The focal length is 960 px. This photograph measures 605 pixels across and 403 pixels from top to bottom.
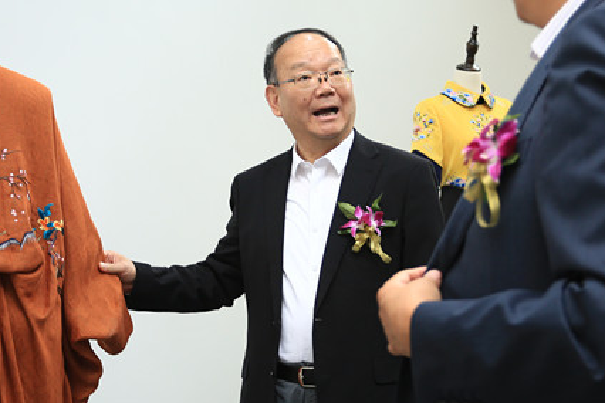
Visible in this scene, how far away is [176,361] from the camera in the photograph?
4.26 m

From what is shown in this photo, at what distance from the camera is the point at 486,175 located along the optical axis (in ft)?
3.63

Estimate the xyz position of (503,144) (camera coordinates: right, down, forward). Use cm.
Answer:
(23, -7, 110)

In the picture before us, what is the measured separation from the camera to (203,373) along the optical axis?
4.37 meters

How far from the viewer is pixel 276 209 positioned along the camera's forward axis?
97.5 inches

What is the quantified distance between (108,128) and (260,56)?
3.02ft

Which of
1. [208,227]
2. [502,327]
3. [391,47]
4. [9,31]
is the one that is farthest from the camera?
[391,47]

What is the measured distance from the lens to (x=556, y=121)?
3.40 feet

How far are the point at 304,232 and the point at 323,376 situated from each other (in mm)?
395

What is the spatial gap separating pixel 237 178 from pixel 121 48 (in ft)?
5.31

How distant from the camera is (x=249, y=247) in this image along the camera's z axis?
2491 millimetres

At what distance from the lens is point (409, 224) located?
2350 mm

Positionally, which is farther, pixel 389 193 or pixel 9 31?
pixel 9 31

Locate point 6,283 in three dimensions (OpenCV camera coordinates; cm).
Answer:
(-66, 18, 214)

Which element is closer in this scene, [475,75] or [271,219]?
[271,219]

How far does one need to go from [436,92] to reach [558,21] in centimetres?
452

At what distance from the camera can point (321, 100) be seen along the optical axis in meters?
2.49

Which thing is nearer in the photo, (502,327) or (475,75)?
(502,327)

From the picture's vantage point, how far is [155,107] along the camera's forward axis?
13.6 ft

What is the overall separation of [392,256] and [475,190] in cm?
123

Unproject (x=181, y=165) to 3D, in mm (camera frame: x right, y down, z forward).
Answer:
(-538, -160, 4252)

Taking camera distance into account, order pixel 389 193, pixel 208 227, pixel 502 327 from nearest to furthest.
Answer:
pixel 502 327 → pixel 389 193 → pixel 208 227

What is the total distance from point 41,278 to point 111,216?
1864mm
